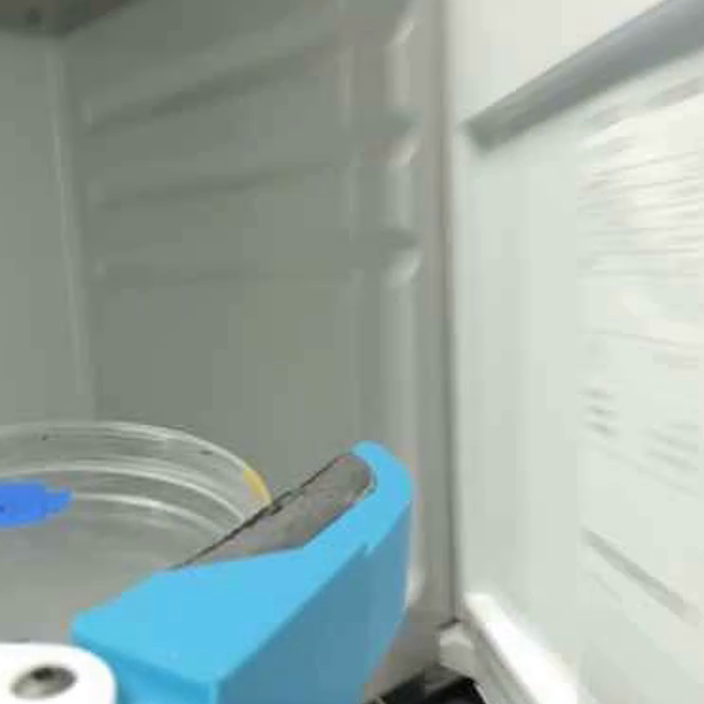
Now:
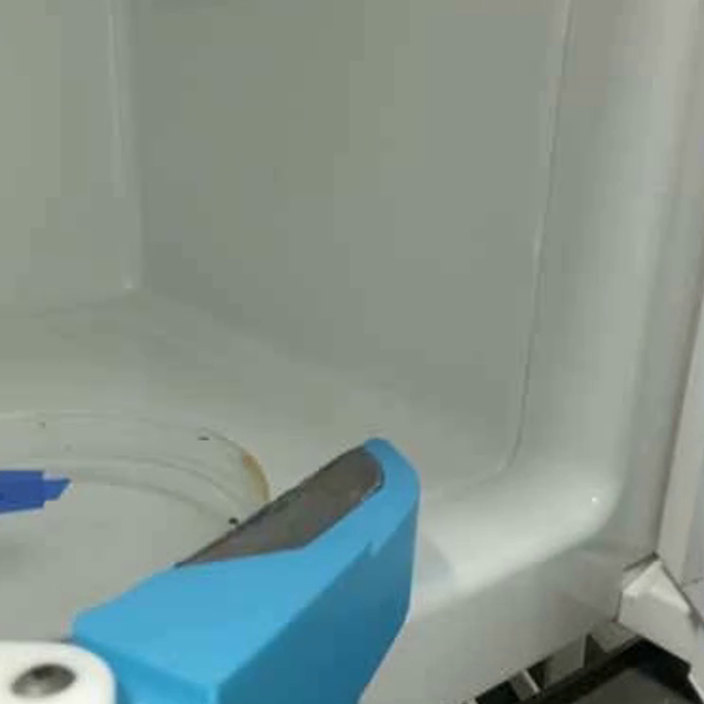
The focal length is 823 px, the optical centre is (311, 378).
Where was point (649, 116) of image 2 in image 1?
[403, 362]
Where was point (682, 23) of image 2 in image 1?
[410, 315]
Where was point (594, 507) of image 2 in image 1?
[413, 589]
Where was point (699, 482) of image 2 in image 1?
[461, 564]
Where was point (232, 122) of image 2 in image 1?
[166, 358]
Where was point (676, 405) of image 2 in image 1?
[447, 520]
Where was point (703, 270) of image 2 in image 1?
[445, 441]
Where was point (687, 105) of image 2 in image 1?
[421, 355]
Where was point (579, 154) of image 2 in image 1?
[374, 381]
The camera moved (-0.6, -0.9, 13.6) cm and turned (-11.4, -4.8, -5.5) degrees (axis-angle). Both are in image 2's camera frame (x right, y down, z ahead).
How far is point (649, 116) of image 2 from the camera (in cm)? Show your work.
Match in image 1: (403, 362)
Lens distortion: small
Without the rotation = (403, 362) rotated by (11.4, 4.8, 5.5) degrees = (486, 207)
Disparity in x = 486 − 649 = -163 px
Pixels from centre = 486 − 311 = 175 px
Depth = (focal length × move right − pixels from centre × move ahead) / disparity = (823 × (-0.6) − 175 × 13.6) / (-163) = (-493.8 − 2380) / (-163) = -2873.8 / (-163) = 17.6 cm
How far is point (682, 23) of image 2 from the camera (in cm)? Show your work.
Match in image 1: (410, 315)
Lens distortion: small
Without the rotation = (410, 315) rotated by (11.4, 4.8, 5.5) degrees = (500, 157)
Disparity in x = 500 − 682 = -182 px
Pixels from centre = 500 − 311 = 189 px
Depth = (focal length × move right − pixels from centre × move ahead) / disparity = (823 × (-0.6) − 189 × 13.6) / (-182) = (-493.8 − 2570.4) / (-182) = -3064.2 / (-182) = 16.8 cm
